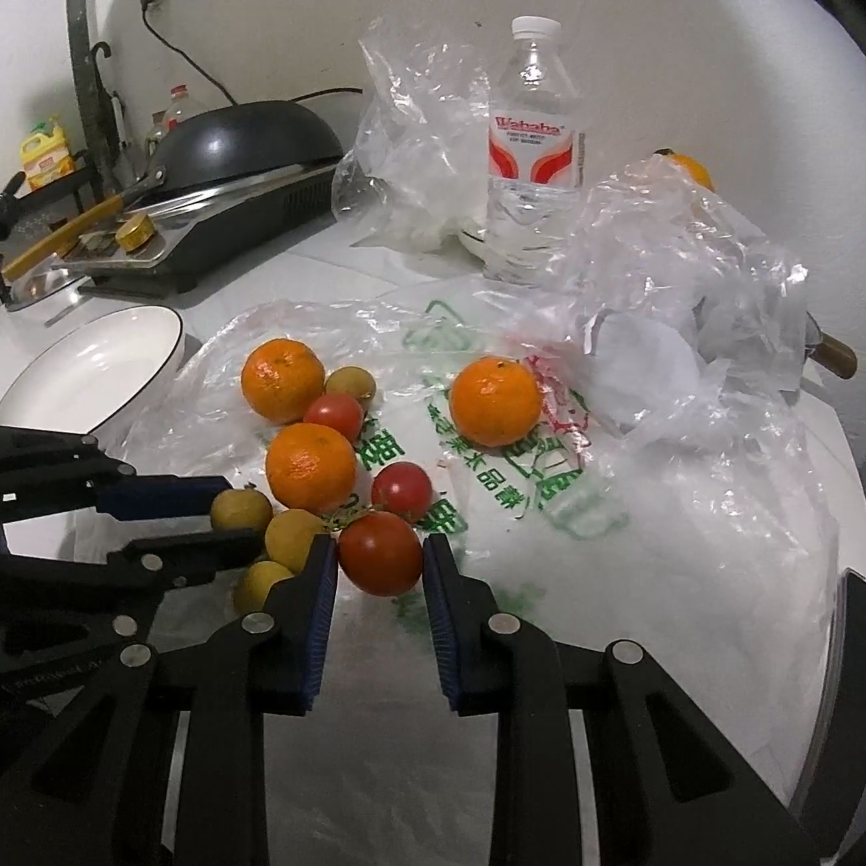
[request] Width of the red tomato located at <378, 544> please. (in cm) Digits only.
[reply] 2.3
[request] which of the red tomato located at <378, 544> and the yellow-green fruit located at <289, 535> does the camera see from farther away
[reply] yellow-green fruit
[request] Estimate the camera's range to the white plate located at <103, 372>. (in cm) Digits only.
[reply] 27.7
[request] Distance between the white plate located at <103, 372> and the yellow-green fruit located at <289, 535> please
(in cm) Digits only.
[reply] 24.4
